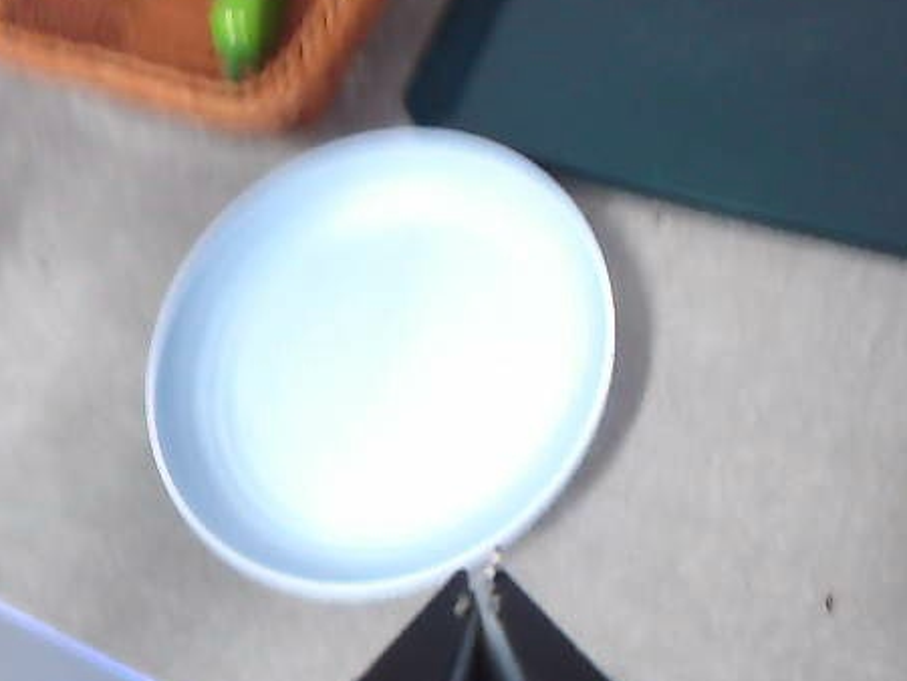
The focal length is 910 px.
Question: sideways + vertical offset from gripper axis to the dark tray at (787, 79)
Answer: 12.7 cm to the right, 6.7 cm up.

Question: How far forward of the tool tip is the empty blue plate at (385, 351), along the tool axis?
Answer: 25.7 cm.

Question: How far must you still advance to be level with the dark tray at (787, 79)?
Answer: 28.4 cm.

Question: How far is the empty blue plate at (385, 351) laterally from where the fingertips are?
Answer: 3.9 cm to the left.

